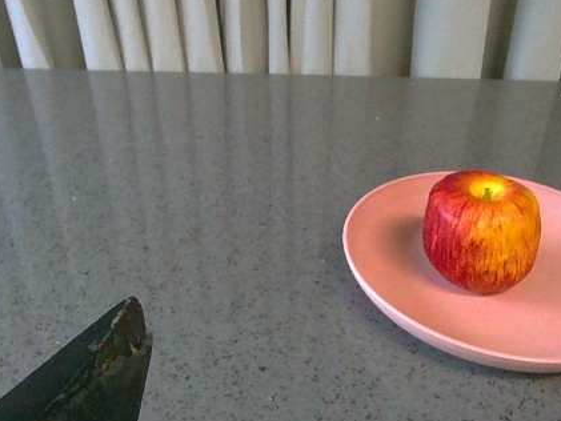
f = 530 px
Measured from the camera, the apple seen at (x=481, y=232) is 29 cm away.
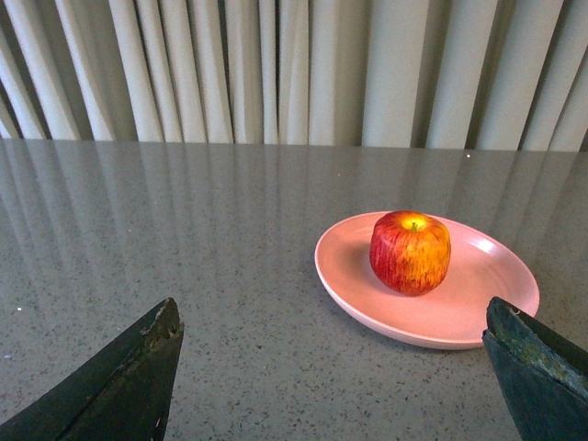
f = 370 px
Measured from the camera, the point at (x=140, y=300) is 33 cm away.
